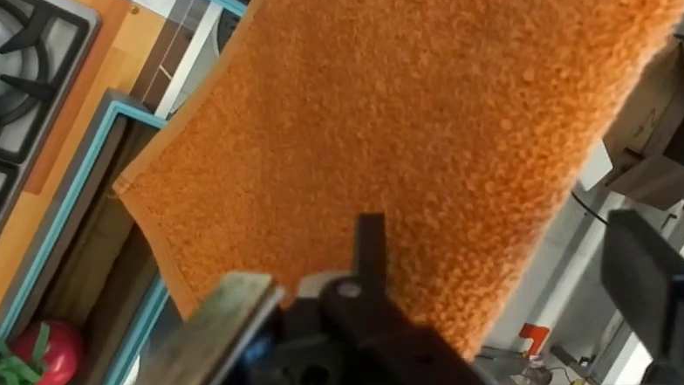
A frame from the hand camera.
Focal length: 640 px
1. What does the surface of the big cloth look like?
It has a fuzzy, looped terry texture.
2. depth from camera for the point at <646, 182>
Approx. 1720 millimeters
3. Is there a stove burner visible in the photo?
Yes, part of a stove burner shows at the upper left.
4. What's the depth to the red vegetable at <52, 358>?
Approx. 495 millimeters
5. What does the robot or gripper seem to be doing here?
Handling an orange towel
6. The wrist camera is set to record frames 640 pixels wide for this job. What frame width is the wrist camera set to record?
640 pixels
